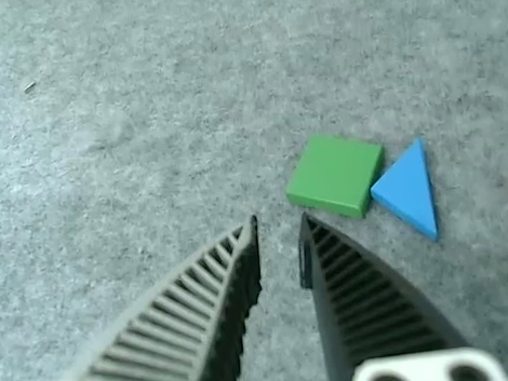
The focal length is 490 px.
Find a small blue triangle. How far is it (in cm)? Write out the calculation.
Location: (409, 189)
Opposite edges: (374, 198), (431, 188)
Apparent size = √((431 − 374)² + (198 − 188)²) = 58 px
Real size ≈ 2.2 cm
Distance = focal length × real size ÷ apparent size = 490 × 2.2 ÷ 58 = 18.6 cm
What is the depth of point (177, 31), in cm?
26.8
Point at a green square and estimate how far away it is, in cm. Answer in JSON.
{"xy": [334, 175], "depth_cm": 19.3}
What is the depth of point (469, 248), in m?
0.180
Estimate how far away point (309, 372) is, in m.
0.163
